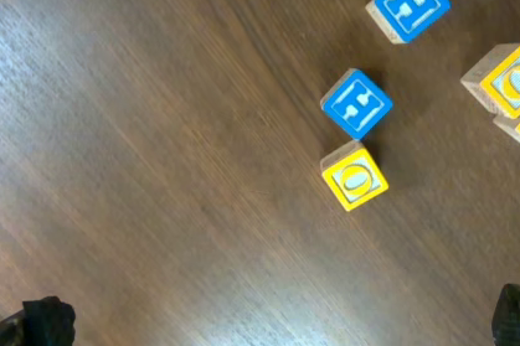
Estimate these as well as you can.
Prompt: How far away does the yellow cube seen at <351, 174> sit from the point where this was shot, in m? Round it. Answer in JSON.
Response: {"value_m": 0.25}

Prompt: Is the breadth of the yellow cube seen at <351, 174> smaller than 0.04 m? Answer in JSON.
Response: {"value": true}

